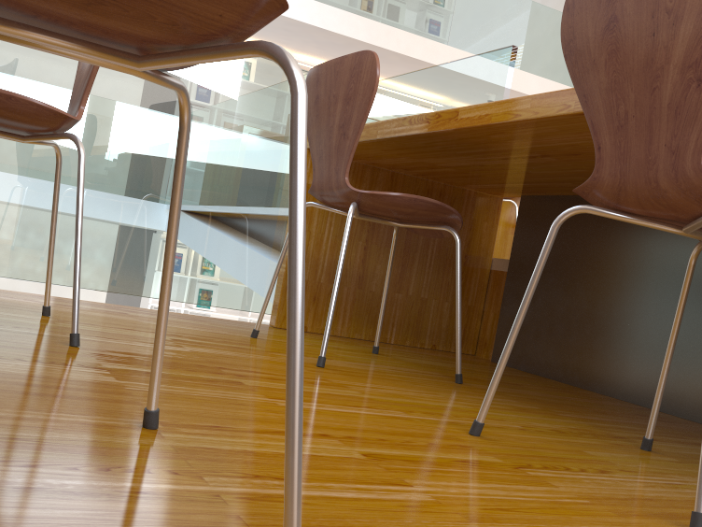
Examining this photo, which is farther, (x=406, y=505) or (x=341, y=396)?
(x=341, y=396)

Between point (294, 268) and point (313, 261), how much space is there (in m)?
2.01

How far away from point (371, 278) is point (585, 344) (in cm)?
70

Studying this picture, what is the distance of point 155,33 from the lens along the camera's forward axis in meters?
0.61

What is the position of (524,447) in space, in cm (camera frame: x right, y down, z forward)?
(26, 27, 123)

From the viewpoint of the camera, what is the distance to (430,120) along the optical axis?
1.92 m

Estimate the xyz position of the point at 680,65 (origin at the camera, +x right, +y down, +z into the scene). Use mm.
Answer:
(407, -244, 1037)

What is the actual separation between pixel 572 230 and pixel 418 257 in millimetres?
511

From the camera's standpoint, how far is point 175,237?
87cm

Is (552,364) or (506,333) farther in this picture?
(506,333)

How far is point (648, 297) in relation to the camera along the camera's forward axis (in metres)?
2.20

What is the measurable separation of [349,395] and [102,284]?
1.13 metres

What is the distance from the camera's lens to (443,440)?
1.16m

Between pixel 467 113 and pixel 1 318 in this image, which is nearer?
pixel 1 318

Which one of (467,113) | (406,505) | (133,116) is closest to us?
(406,505)

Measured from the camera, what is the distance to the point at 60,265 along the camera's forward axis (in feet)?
7.35

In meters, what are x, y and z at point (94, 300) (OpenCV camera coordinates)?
(-3.74, 0.54, 12.01)

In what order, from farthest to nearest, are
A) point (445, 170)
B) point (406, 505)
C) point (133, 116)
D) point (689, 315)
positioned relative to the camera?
1. point (445, 170)
2. point (133, 116)
3. point (689, 315)
4. point (406, 505)

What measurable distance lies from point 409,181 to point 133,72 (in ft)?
6.74

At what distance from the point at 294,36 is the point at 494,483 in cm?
749

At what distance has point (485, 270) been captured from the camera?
2.87 meters

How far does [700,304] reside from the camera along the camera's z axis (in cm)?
205

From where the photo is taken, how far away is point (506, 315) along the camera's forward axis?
2.71 m
